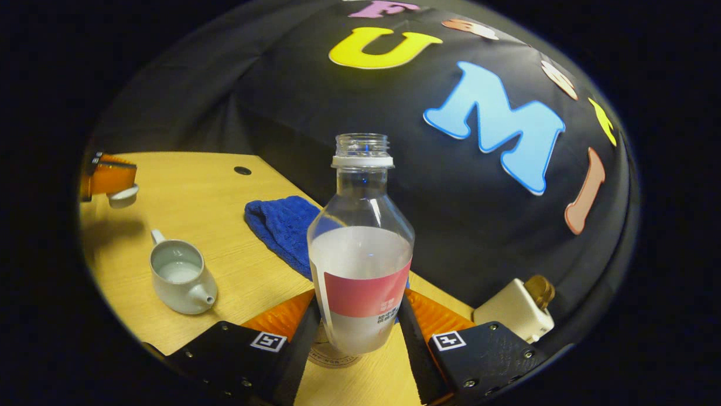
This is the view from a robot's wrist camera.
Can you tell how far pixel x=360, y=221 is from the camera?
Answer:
roughly 7.8 centimeters
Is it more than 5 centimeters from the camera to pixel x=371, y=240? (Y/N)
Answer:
Y
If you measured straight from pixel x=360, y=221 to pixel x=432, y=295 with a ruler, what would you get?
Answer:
roughly 38.6 centimeters
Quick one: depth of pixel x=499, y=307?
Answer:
roughly 25.3 centimeters
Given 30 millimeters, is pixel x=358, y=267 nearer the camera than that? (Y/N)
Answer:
N
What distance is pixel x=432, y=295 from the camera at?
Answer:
roughly 34.7 centimeters
